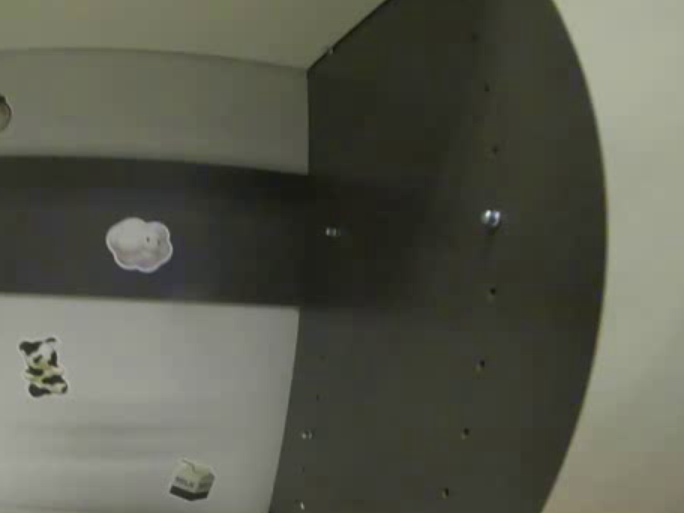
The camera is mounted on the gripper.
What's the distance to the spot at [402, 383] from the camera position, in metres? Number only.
0.251

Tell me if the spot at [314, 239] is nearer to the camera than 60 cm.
yes

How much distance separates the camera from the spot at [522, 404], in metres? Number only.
0.174

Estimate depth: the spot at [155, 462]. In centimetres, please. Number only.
34.2

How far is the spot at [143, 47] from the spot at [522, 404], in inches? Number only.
14.7

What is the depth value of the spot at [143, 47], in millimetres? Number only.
337

